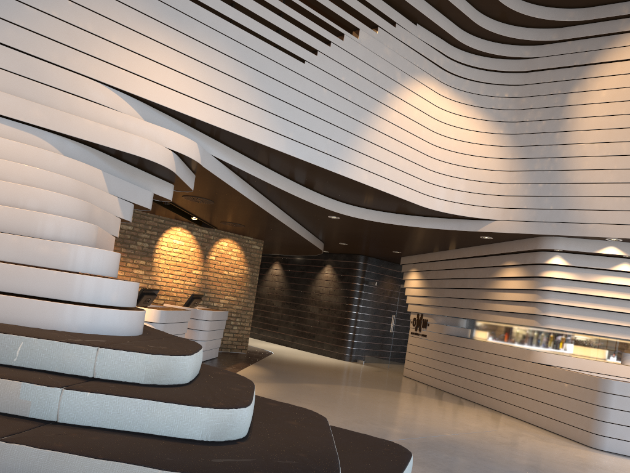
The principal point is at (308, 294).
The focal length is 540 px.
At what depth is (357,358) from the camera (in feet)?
45.2

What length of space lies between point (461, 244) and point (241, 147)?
4.97 meters

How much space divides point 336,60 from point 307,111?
2.57 ft

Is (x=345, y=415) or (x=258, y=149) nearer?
(x=258, y=149)

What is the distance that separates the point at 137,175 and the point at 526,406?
645 cm

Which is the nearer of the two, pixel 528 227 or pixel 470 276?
pixel 528 227

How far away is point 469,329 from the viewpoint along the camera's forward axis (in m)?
10.5

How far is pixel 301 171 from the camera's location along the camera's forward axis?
671 centimetres

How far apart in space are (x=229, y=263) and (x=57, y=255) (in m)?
8.20

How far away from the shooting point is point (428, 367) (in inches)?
439

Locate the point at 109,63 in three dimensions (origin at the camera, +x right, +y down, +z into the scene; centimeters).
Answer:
(-170, -199, 465)

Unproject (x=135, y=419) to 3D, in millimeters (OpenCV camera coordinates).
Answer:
(-811, 580, 2542)

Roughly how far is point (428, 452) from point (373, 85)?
4435 millimetres

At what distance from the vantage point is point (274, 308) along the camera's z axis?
15831mm

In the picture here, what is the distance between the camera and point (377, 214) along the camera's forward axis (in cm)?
844

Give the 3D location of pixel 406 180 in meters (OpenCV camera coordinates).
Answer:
(1.33, -1.57, 7.39)

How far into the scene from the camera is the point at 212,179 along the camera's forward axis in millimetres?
6219

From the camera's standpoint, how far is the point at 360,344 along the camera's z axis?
1378 cm

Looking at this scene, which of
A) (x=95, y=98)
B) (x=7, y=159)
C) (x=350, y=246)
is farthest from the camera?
(x=350, y=246)

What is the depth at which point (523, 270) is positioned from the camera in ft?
27.0

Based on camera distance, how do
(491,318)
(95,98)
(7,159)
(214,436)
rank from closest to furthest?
(214,436) < (7,159) < (95,98) < (491,318)

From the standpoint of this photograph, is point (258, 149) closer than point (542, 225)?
Yes

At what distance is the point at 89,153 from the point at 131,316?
1.96m
